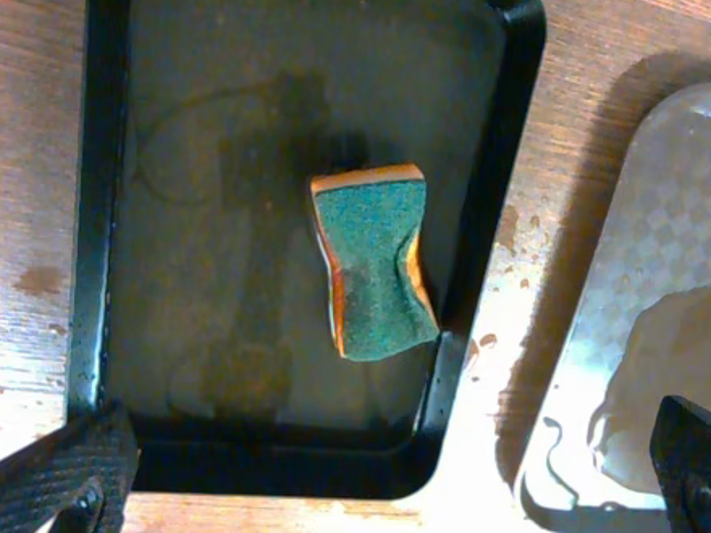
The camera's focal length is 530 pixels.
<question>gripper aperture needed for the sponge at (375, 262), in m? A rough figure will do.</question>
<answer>roughly 0.05 m</answer>
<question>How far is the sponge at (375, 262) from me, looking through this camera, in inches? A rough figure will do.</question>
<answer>roughly 10 in</answer>
